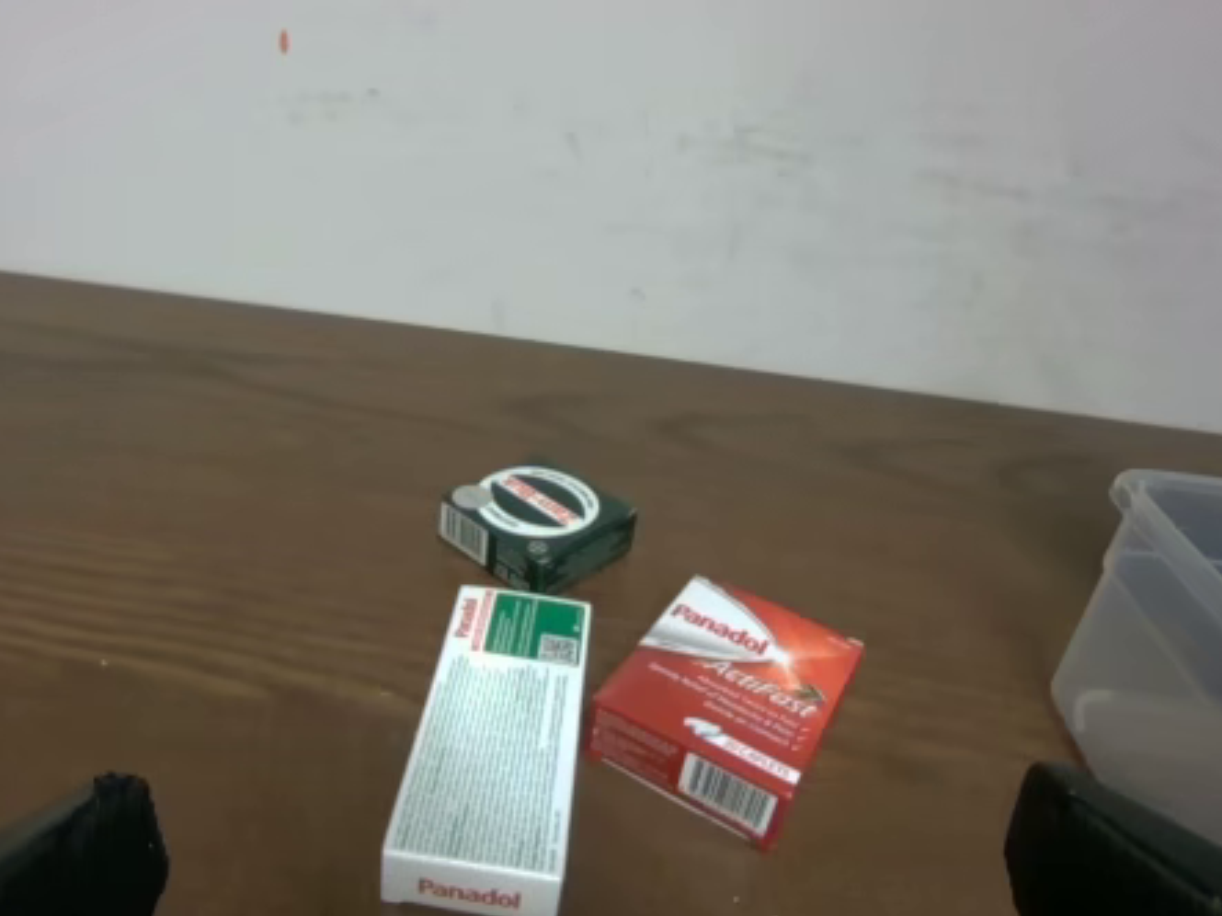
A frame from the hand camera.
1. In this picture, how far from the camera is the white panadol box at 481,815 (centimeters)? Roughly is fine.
26 cm
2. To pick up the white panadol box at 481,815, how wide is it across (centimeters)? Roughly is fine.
5 cm
